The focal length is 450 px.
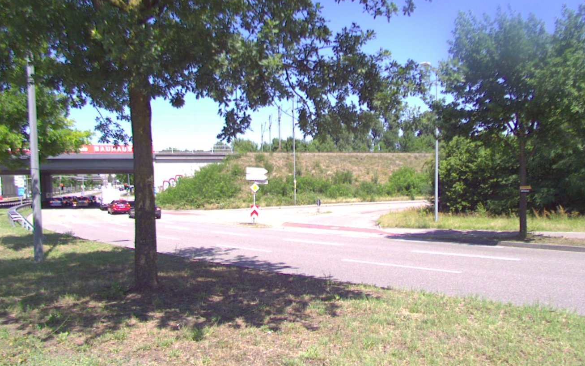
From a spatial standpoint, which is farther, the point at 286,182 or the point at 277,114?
the point at 277,114

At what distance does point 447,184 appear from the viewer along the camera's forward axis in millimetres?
28685

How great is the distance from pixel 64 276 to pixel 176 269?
82.0 inches

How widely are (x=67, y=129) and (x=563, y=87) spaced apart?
16303 mm

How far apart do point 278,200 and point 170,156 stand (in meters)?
17.5

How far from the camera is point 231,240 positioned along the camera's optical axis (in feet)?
60.5

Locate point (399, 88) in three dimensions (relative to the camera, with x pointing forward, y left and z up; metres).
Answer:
(4.77, -1.14, 0.98)

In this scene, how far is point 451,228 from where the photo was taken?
22.4 m

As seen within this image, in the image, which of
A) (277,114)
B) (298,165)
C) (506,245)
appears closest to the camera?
(506,245)

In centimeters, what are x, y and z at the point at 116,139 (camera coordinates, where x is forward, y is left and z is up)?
(880, 343, 82)

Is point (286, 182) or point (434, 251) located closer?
point (434, 251)

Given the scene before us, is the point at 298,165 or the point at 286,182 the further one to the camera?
the point at 298,165

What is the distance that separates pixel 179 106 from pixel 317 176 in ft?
168

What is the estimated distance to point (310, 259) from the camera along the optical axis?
11.9 meters

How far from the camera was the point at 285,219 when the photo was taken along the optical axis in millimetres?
34663

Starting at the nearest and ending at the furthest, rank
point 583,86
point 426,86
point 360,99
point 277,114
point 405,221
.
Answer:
point 426,86 → point 360,99 → point 583,86 → point 405,221 → point 277,114

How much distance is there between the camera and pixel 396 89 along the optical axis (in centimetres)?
476

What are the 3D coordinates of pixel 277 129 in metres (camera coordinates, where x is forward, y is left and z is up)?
(71.81, 2.27, 8.22)

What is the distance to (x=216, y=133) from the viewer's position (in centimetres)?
427

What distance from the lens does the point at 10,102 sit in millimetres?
13528

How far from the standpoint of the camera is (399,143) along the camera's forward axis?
76462 mm

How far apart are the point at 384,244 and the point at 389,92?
38.4ft

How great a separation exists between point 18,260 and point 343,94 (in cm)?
989
